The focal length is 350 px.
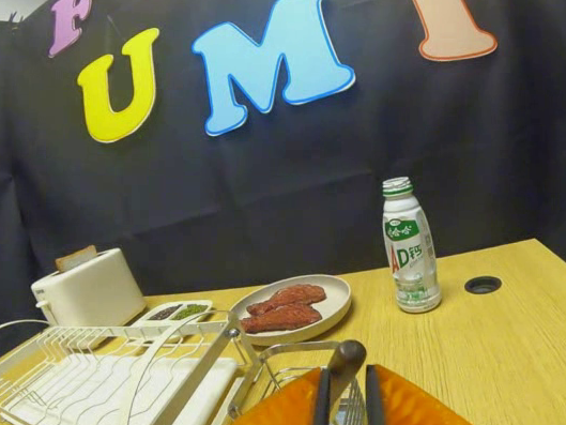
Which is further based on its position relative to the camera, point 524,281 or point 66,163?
point 66,163

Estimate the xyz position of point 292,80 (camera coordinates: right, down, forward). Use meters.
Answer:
(0.009, -0.290, 0.633)

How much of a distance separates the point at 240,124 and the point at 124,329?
48.4 cm

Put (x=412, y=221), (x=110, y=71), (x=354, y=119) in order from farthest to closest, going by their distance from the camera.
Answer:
(x=110, y=71), (x=354, y=119), (x=412, y=221)

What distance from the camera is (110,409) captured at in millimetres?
329

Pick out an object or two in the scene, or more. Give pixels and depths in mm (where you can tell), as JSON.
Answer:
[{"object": "bottle", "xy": [409, 246], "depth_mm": 398}, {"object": "white dish rack", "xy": [101, 385], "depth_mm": 395}, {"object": "desk", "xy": [540, 367], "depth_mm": 222}, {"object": "toaster", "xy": [88, 288], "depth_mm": 588}, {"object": "dark spoon handle", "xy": [346, 359]}]

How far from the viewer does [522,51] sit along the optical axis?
1.594 feet

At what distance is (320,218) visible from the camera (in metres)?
0.668

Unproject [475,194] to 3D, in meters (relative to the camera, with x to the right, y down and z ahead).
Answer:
(0.345, -0.042, 0.567)

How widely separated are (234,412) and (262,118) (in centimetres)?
57.9

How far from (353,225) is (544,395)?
48.8cm

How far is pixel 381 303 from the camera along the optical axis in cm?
48.8

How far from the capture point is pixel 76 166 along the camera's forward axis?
0.868 metres

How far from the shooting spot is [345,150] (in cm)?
62.6

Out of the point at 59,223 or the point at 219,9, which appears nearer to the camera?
the point at 219,9

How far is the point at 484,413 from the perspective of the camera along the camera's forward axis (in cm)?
20.0

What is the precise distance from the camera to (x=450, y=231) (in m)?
0.591

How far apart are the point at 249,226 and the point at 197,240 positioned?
14.0cm
